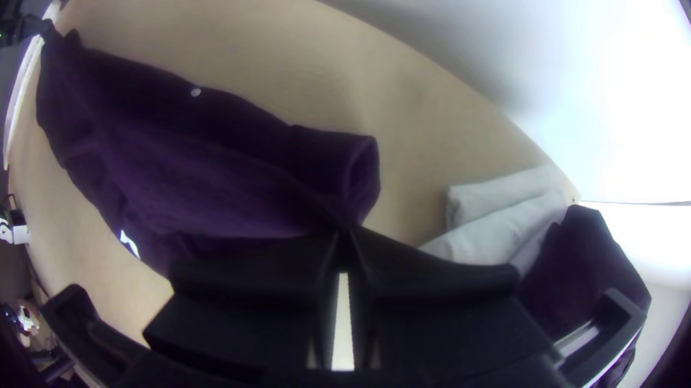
The distance from the camera to the point at (x=436, y=41) exceeds that to the point at (x=328, y=97) by 0.124 m.
The distance from the camera to the point at (x=327, y=83) comes out to 0.219 m.
From the viewpoint of this photo, the point at (x=428, y=123) is 0.225 m away.
The depth of the point at (x=345, y=87) is 0.220 m.
